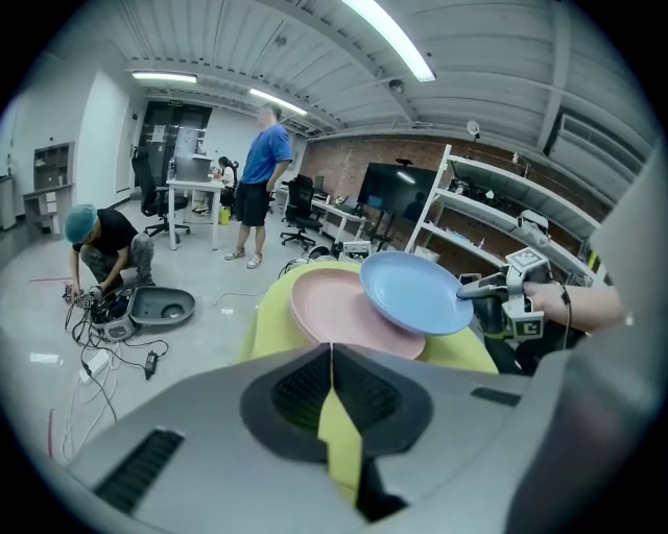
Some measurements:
Q: Say which is nearer to the lens: the pink plate seen at 328,308 or the point at 221,143.
a. the pink plate seen at 328,308
b. the point at 221,143
A: a.
Q: Along the viewing direction, how far away is the blue plate seen at 411,293?
a. 0.63m
b. 0.32m
c. 0.16m
A: b.
Q: From where the camera stands, is the point at 425,237 or the point at 195,250 closer?
a. the point at 425,237
b. the point at 195,250
A: b.
Q: Estimate depth: the point at 224,201.
a. 2.75m
b. 10.25m
c. 5.31m
d. 19.77m
A: a.
Q: Is the point at 348,271 in excess of 0.2m from the lens?
a. Yes
b. No
A: a.
Q: The point at 194,299 — depth?
a. 0.88m
b. 0.53m
A: a.
Q: How far does the point at 323,141 lie from the point of view of this shot?
a. 8.39m
b. 3.93m
A: b.
Q: Distance from the blue plate seen at 411,293 to the point at 221,143?
a. 2.47m
b. 5.42m
A: b.
